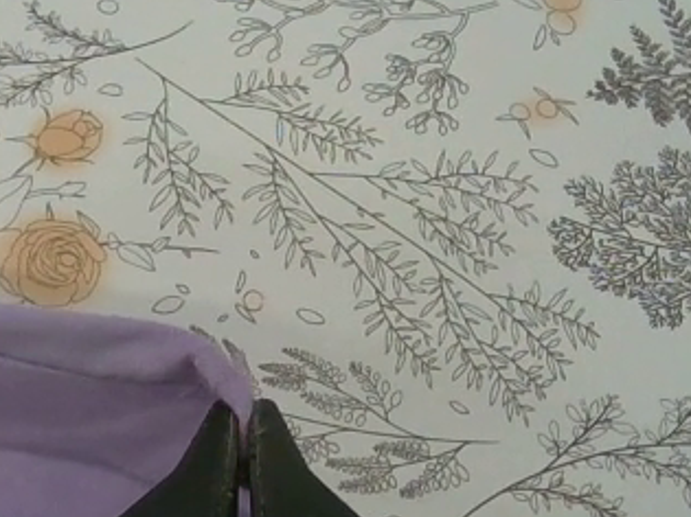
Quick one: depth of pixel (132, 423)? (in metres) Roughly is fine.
0.21 m

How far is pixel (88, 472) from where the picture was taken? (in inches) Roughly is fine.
8 in

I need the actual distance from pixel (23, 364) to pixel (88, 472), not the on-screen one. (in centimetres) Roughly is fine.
3 cm

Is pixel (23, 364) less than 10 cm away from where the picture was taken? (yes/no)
no

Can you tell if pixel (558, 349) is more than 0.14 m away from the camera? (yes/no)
yes

